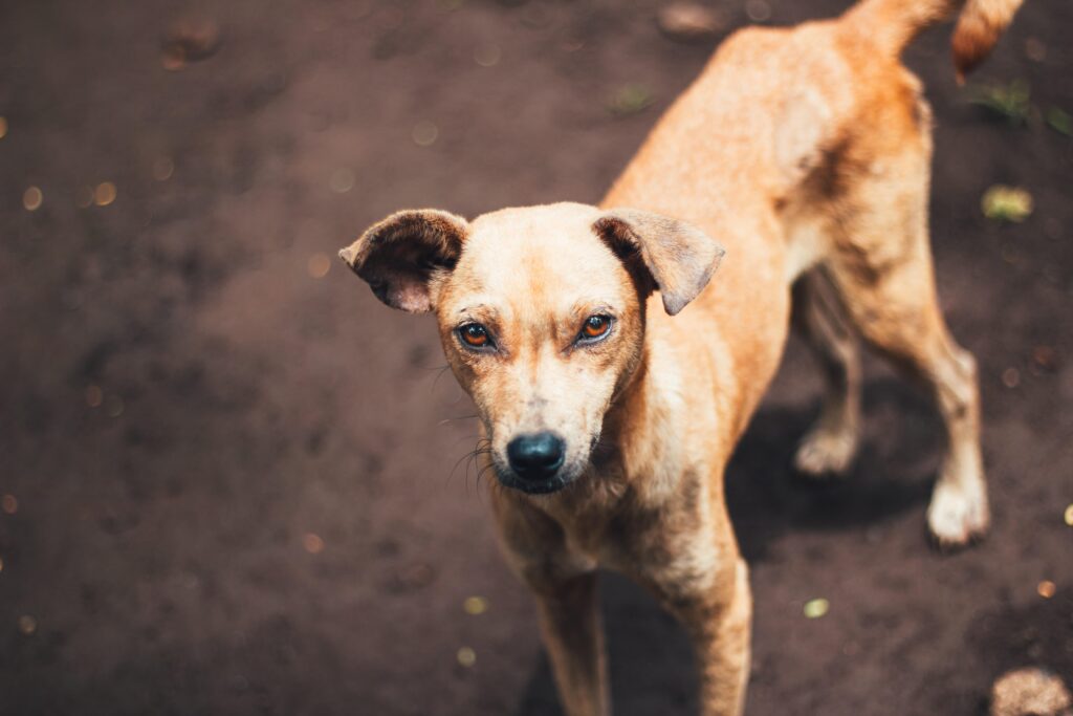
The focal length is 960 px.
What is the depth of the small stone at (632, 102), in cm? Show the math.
Opposite edges: (606, 104), (652, 96)
True size ≈ 36.1 cm
Apparent size = √((652 - 606)² + (104 - 96)²) = 47 px
Distance = focal length · true size / apparent size = 960 · 36.1 / 47 = 737.4 cm
